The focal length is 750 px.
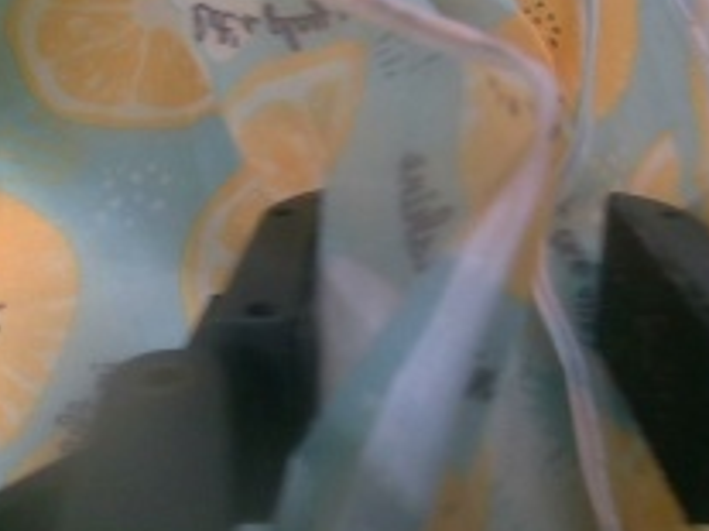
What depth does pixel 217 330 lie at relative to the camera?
75 millimetres

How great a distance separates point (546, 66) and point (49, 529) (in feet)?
0.266

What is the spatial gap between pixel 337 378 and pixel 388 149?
0.031 meters

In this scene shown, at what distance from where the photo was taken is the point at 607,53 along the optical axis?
0.104m

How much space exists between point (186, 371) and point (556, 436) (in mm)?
41

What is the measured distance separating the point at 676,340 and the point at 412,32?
56 millimetres

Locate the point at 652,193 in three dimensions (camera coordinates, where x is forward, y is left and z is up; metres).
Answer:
(0.095, -0.039, 0.009)

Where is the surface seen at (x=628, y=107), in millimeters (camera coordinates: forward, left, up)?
(100, -38, 22)

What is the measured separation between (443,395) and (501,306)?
1.3cm

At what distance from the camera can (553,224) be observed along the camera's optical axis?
0.094 m

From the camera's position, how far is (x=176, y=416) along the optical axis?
0.066 m

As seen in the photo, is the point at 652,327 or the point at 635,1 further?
the point at 635,1

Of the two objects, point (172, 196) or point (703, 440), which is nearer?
point (703, 440)

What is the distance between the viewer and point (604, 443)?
8.4 centimetres

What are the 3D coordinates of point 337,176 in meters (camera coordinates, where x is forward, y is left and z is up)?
(0.097, 0.002, 0.012)

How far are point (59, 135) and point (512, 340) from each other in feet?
0.250

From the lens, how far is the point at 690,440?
72mm

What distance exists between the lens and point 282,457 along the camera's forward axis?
8.0 centimetres

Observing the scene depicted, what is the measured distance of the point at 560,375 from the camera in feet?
0.283

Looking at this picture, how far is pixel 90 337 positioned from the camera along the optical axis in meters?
0.098
